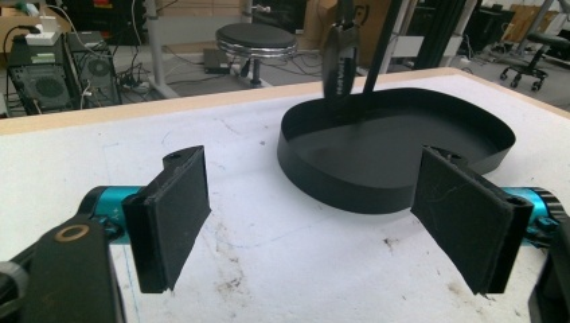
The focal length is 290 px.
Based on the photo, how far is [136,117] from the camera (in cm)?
32.1

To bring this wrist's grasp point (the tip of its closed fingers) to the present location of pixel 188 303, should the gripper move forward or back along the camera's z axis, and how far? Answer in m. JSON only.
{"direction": "forward", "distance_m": 0.054}

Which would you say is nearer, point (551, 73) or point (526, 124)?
point (526, 124)

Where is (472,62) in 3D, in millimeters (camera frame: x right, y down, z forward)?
(2115, -1120, 3271)

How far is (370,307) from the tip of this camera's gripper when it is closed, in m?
0.11

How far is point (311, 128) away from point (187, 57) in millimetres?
2244

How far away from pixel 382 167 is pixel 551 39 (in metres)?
3.40

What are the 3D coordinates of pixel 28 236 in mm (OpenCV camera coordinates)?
(-168, 49, 189)

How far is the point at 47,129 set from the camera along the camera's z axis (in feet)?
0.93

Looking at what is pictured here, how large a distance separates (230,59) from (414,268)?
2216 mm

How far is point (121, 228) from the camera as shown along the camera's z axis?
0.07 m

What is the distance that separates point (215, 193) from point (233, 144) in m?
0.07

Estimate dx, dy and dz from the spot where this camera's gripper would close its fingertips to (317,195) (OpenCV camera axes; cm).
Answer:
(1.8, 2.1, 13.4)

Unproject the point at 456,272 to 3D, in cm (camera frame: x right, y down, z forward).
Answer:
(12.2, 7.9, 20.7)

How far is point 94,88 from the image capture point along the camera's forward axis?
4.453 ft

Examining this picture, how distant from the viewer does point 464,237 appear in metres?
0.08

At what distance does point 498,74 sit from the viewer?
301.9 cm

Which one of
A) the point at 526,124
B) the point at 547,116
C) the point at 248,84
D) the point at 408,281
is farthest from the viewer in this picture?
the point at 248,84

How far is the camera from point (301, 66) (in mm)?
2418

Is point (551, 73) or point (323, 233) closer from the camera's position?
point (323, 233)

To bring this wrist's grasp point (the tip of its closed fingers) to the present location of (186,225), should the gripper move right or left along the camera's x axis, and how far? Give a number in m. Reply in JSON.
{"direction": "left", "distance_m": 0.038}

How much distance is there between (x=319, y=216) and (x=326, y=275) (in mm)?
53

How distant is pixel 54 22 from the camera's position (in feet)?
4.27

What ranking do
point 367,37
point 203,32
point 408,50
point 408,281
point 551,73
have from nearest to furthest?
point 408,281
point 203,32
point 408,50
point 367,37
point 551,73

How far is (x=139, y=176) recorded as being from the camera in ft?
0.81

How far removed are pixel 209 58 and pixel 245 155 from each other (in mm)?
2118
